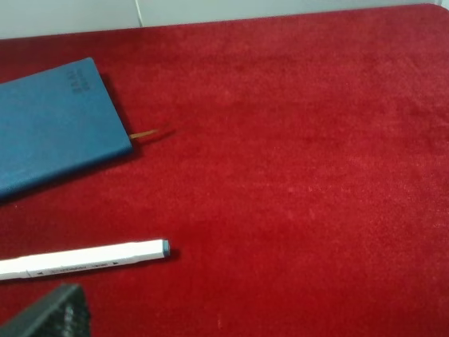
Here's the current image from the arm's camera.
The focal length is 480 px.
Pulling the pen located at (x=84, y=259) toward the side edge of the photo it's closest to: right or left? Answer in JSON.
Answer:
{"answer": "left"}
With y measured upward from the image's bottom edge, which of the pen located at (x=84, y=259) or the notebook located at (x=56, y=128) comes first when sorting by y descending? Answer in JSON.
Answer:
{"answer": "the notebook"}
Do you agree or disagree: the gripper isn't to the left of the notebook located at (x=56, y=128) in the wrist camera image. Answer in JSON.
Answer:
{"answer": "agree"}
